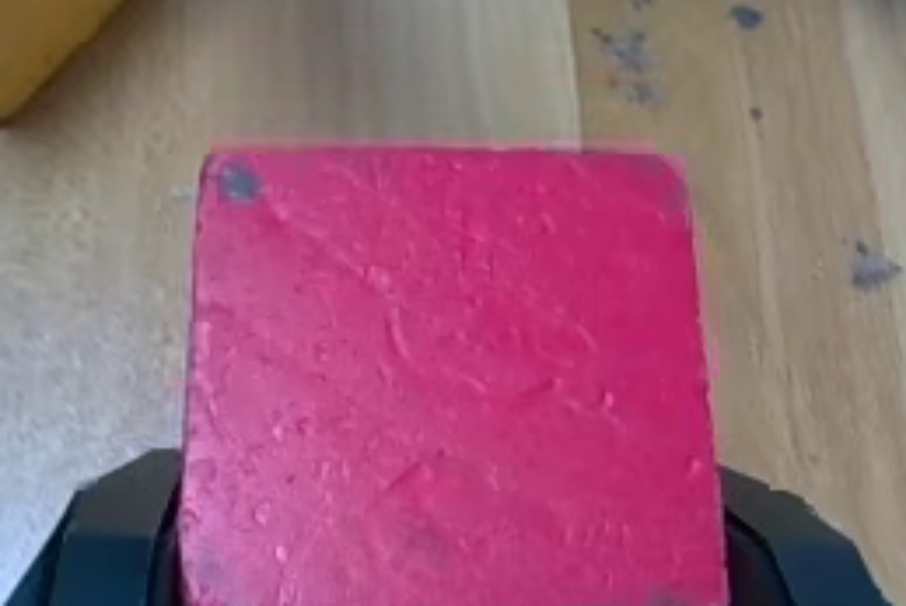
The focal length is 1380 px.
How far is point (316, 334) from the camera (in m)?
0.104
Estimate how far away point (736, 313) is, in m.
0.169
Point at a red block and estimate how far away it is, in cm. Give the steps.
Pixel: (449, 418)
Endpoints: (187, 439), (715, 439)
Apparent size = 715 - 187 = 528 px
Real size ≈ 3.8 cm
Distance from the camera = focal length * real size / apparent size = 1380 * 3.8 / 528 = 9.9 cm
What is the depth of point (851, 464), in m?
0.160
